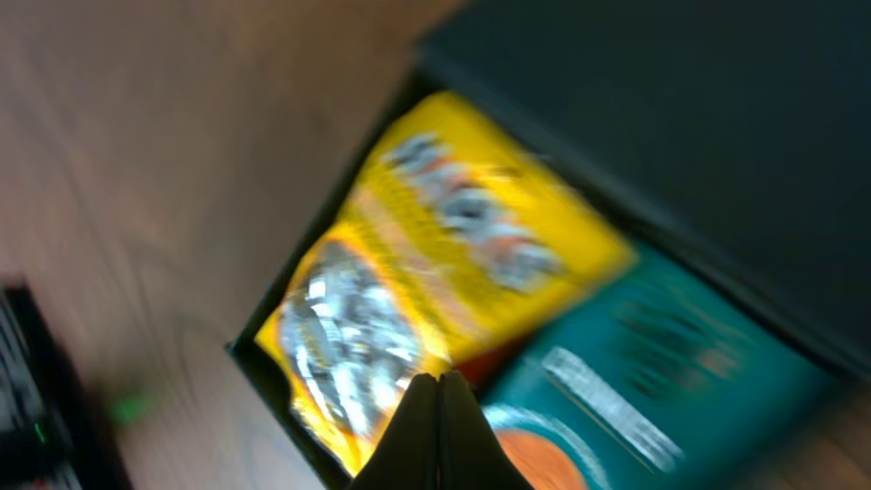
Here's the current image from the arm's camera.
Operator: 6 centimeters wide hole, the yellow packet located at (479, 245) pass or not
True or false?
Robot: False
Operator: Give me the range from the camera to the yellow packet located at (479, 245).
Robot: 17.3 centimeters
